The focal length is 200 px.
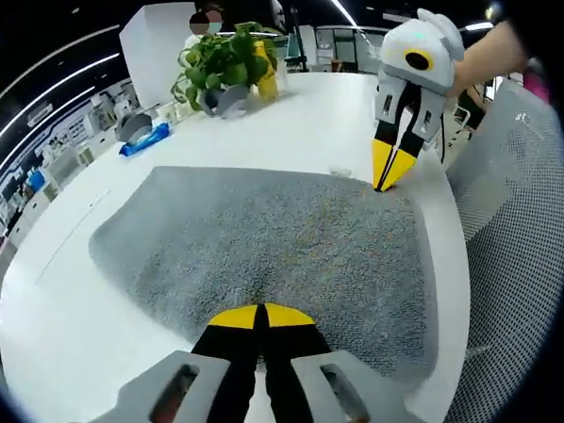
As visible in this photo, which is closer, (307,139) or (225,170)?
(225,170)

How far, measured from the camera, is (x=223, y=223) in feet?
0.553

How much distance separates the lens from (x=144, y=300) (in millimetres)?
128

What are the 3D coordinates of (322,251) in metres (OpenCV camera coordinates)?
(0.030, 0.029, 0.142)

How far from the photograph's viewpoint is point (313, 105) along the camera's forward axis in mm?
464

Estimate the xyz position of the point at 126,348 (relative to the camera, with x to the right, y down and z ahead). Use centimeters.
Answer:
(-12.9, 11.6, 9.9)

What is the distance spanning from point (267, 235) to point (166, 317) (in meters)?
0.104

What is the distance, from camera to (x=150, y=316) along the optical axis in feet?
0.393

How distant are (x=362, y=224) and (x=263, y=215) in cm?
8.5

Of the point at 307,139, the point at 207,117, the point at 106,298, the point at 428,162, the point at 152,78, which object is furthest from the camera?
the point at 152,78

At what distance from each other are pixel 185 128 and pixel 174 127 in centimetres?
8.8

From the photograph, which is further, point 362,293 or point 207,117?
point 207,117

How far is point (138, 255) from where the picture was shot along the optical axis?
0.520ft

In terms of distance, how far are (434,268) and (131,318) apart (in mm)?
262

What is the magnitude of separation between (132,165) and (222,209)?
1.268 ft

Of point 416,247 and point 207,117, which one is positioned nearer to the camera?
point 416,247

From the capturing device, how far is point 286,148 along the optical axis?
291mm

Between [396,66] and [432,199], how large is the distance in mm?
146

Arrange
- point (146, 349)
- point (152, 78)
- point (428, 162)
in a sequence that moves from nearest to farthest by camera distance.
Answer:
point (146, 349)
point (428, 162)
point (152, 78)

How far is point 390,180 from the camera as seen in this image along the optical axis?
0.172 meters

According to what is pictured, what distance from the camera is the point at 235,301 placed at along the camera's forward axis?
116 millimetres

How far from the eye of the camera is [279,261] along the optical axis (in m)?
0.136

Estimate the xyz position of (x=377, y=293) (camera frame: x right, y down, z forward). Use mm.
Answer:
(63, 52, 110)
